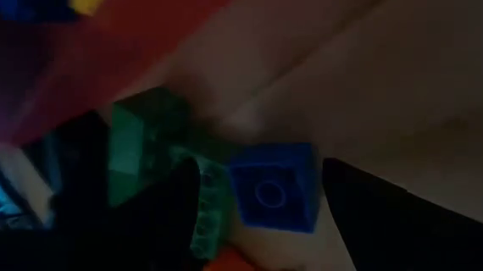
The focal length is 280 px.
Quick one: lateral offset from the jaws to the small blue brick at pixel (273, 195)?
0.5 centimetres right
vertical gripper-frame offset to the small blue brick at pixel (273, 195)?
1.6 centimetres down
